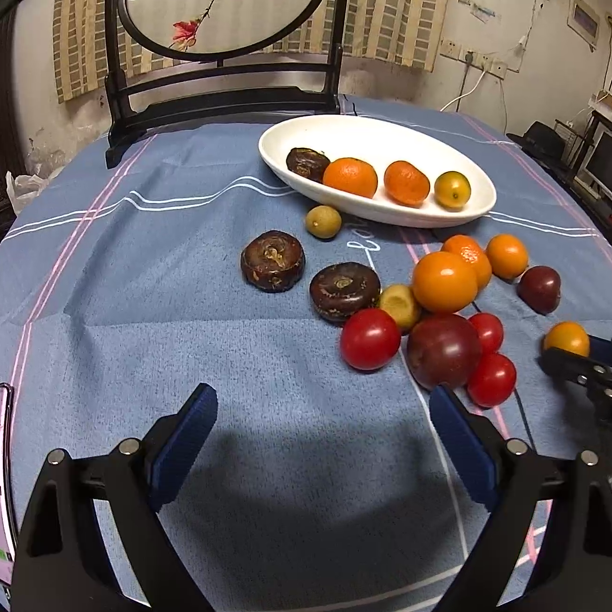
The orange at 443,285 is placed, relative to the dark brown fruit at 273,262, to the right in this shot.
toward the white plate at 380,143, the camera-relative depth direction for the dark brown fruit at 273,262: farther
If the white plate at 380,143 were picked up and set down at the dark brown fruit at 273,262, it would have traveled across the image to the left.
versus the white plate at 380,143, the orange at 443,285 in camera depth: closer
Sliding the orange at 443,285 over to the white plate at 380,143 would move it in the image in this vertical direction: up.
